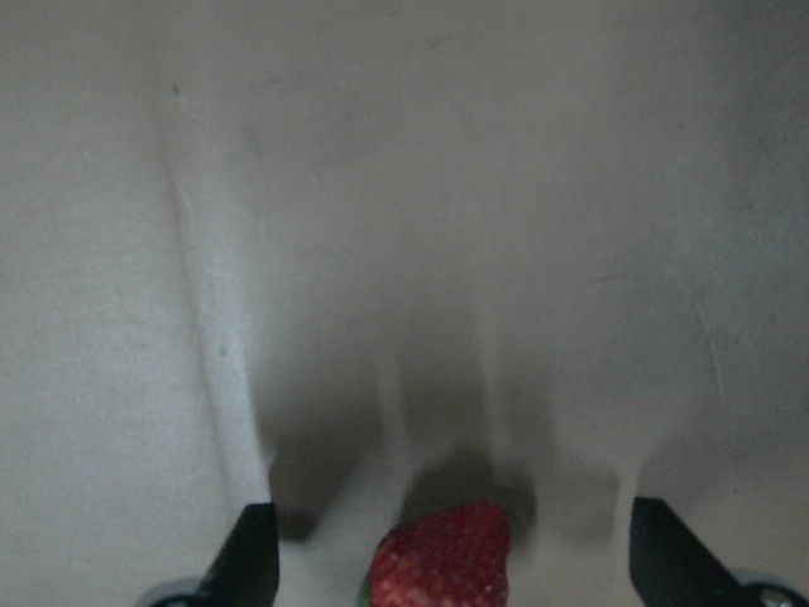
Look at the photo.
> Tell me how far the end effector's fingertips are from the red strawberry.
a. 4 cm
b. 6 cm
a
